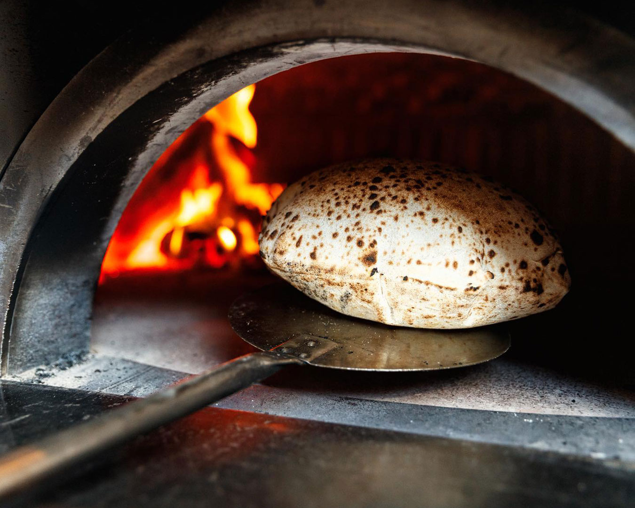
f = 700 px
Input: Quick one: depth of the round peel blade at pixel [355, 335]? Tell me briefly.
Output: Looks like 50.1 cm.
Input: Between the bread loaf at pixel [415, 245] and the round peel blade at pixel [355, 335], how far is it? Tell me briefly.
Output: Just about 8.0 cm.
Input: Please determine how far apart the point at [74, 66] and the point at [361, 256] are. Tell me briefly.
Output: roughly 24.4 cm
